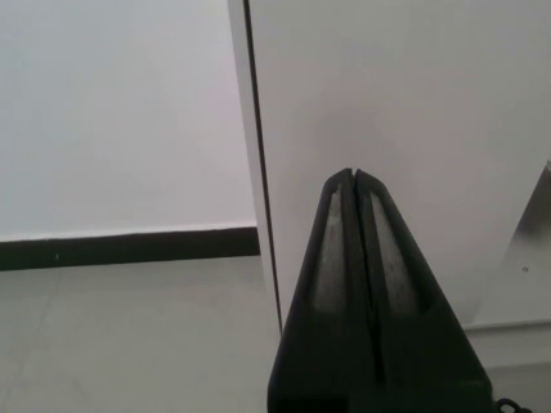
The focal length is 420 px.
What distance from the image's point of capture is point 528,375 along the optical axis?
61.0cm

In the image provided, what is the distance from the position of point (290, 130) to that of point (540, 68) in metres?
0.18

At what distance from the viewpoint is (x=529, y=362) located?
61.2 centimetres

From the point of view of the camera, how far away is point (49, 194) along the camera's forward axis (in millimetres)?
713

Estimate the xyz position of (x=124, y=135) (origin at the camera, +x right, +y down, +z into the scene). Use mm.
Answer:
(-216, -102, 636)

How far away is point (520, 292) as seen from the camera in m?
0.55

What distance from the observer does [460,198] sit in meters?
0.36

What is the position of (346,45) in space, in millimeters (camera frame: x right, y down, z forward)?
(45, -101, 262)

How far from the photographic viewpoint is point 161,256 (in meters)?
0.80

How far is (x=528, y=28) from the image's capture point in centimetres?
25.7

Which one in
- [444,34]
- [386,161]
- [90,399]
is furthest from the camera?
[90,399]

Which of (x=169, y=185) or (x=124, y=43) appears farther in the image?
(x=169, y=185)

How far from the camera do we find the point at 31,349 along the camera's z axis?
707 mm

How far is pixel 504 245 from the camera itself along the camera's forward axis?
406 millimetres

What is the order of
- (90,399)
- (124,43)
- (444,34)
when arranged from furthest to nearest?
(90,399) > (124,43) > (444,34)

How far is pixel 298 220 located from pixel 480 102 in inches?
6.75

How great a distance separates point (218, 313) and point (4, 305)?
36.3 centimetres

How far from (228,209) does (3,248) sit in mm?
397

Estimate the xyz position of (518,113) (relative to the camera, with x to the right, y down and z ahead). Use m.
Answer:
(0.182, -0.070, 0.301)

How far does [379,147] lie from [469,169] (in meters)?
0.09

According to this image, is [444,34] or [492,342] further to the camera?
[492,342]

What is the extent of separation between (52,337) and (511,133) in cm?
72.3

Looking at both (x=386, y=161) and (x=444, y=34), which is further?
(x=386, y=161)
